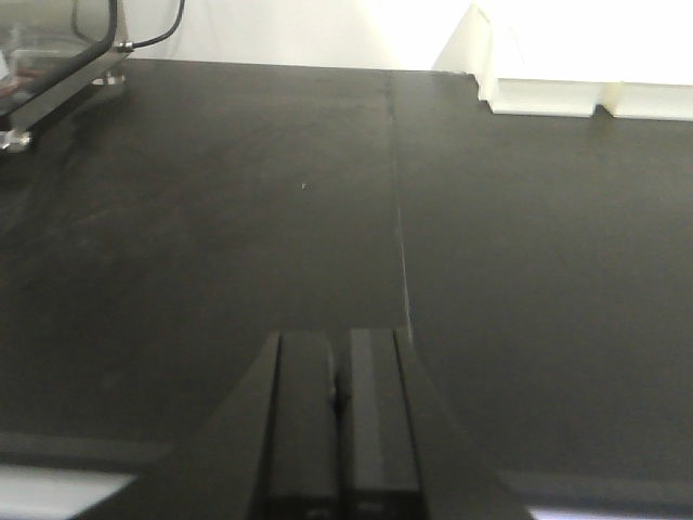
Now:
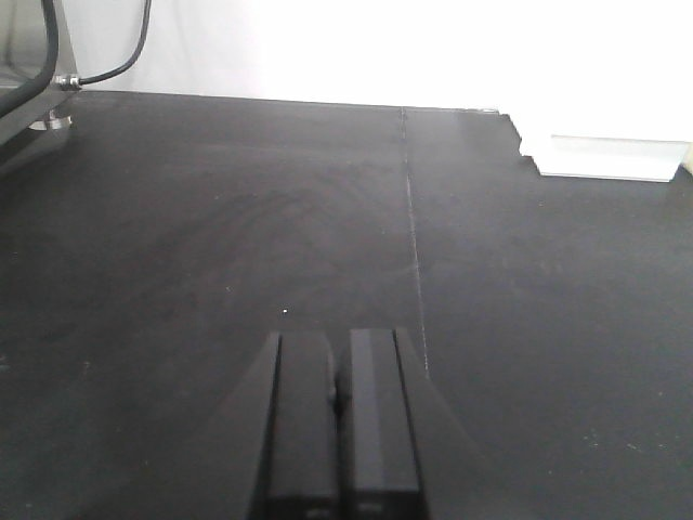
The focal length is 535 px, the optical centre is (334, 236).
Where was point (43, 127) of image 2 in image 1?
[102, 83]
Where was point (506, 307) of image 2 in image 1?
[454, 184]
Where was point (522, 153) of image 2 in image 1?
[480, 97]
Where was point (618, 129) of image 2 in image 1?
[549, 73]
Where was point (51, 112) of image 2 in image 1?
[108, 71]
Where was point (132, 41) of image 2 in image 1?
[168, 17]
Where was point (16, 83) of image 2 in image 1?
[84, 48]
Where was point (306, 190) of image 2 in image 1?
[313, 122]
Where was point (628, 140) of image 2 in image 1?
[556, 81]
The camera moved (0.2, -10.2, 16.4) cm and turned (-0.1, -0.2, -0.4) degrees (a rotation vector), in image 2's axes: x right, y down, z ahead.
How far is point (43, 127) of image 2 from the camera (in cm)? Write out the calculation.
In image 1: (102, 83)
Lens distortion: small
Without the rotation = (102, 83) rotated by (0.1, 0.2, 0.4) degrees = (105, 81)
Shift in x = 105 - 43 = 62 px
Pixels from centre = 105 - 334 = -229 px
Depth = (focal length × move right - pixels from centre × move ahead) / shift = (535 × 0.2 - (-229) × 16.4) / 62 = (107 - (-3755.6)) / 62 = 3862.6 / 62 = 62.3 cm
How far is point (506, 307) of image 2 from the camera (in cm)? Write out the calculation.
In image 1: (454, 184)
Lens distortion: small
Without the rotation = (454, 184) rotated by (0.1, 0.2, 0.4) degrees = (456, 184)
Shift in y = 184 - 307 = -123 px
Pixels from centre = 184 - 236 = -52 px
Depth = (focal length × move down - pixels from centre × move ahead) / shift = (535 × (-10.2) - (-52) × 16.4) / (-123) = (-5457 - (-852.8)) / (-123) = -4604.2 / (-123) = 37.4 cm
